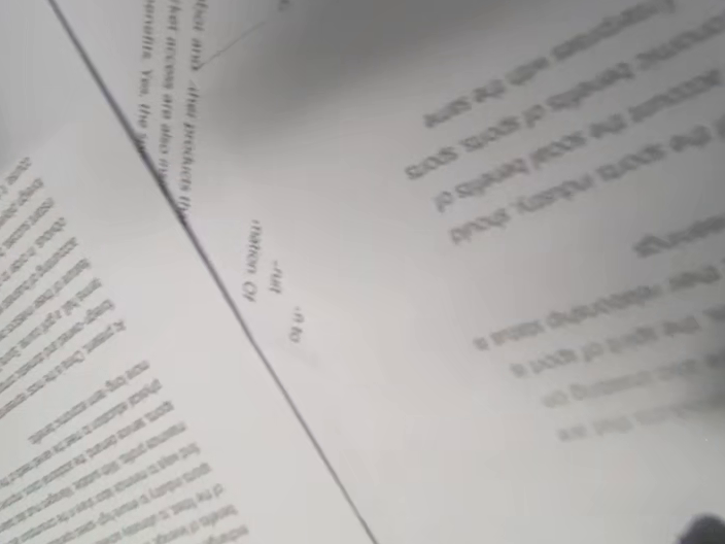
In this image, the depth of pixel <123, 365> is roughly 0.18 m.
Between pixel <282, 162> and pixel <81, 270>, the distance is 0.07 m.
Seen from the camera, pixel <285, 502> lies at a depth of 0.17 m.
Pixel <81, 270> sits 0.17 m from the camera.
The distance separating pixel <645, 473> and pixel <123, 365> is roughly 0.12 m.
